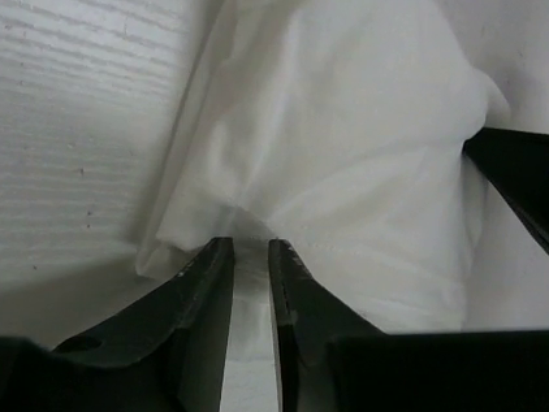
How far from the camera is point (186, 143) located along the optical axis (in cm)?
14.2

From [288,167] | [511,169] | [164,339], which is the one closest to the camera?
[164,339]

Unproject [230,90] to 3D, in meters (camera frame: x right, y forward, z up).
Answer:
(-0.012, 0.140, 0.032)

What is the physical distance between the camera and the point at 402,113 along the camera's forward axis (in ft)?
0.607

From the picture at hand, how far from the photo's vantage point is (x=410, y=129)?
0.191 meters

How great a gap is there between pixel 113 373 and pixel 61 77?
0.090 meters

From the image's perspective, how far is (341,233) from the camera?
7.09 inches

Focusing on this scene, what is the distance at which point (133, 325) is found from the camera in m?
0.084

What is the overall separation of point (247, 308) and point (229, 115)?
0.210ft

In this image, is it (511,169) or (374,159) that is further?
(511,169)

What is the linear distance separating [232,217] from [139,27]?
57 mm

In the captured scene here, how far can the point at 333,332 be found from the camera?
0.266 ft

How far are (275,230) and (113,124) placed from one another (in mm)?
60

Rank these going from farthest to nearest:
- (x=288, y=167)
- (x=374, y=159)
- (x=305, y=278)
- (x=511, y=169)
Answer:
1. (x=511, y=169)
2. (x=374, y=159)
3. (x=288, y=167)
4. (x=305, y=278)

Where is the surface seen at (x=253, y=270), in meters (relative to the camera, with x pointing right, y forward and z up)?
(-0.007, 0.161, -0.020)

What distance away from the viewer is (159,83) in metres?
0.133

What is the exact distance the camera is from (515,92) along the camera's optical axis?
0.291 metres

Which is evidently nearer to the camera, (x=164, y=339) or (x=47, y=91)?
(x=164, y=339)

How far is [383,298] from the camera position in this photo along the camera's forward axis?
0.207 m

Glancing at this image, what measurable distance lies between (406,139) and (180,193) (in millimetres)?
96

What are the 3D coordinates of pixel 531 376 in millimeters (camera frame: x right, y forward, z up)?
(16, 32, -11)

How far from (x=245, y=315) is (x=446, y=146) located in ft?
0.382

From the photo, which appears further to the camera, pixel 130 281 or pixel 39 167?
pixel 130 281
